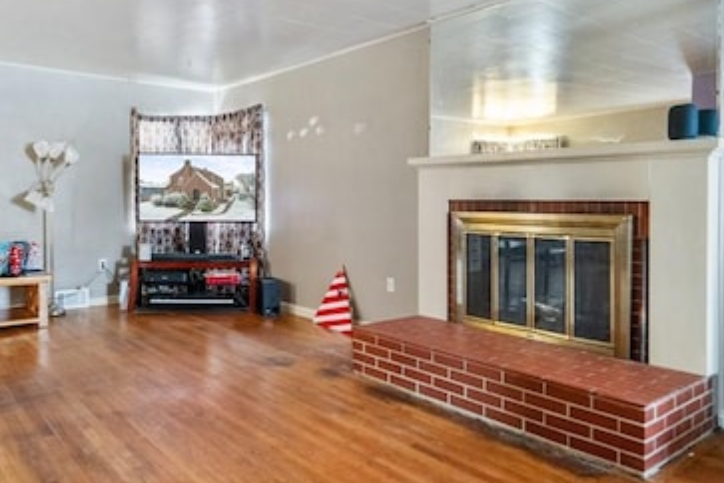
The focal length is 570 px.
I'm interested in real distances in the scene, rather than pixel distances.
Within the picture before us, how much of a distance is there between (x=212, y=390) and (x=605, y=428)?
201 centimetres

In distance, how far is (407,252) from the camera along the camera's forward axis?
15.1 feet

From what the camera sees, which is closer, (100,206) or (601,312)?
(601,312)

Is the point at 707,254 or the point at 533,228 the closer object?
the point at 707,254

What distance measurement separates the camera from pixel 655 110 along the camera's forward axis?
3.28m

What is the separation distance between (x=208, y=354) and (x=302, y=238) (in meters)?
1.77

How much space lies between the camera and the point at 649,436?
8.77ft

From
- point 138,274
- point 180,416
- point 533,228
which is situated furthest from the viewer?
point 138,274

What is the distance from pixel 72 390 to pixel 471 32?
347 cm

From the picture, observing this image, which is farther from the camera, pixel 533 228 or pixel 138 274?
pixel 138 274

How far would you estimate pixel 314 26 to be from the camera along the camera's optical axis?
13.9 feet

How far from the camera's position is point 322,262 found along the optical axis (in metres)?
5.37

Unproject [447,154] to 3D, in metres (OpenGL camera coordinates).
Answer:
(0.56, 0.61, -4.13)

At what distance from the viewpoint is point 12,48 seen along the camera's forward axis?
14.5 feet

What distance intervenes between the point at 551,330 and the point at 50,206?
4.48 metres

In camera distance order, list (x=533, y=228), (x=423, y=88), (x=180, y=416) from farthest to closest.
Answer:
(x=423, y=88)
(x=533, y=228)
(x=180, y=416)

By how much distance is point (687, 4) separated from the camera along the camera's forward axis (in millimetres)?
3232

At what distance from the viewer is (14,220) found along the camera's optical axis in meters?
5.09

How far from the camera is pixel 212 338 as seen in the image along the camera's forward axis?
4574 mm

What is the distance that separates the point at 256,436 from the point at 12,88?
4.32 meters

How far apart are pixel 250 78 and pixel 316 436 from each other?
4224 millimetres

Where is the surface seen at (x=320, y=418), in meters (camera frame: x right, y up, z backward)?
(-0.24, -0.92, -3.08)

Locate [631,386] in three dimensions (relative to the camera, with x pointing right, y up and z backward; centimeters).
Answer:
(118, -64, -291)
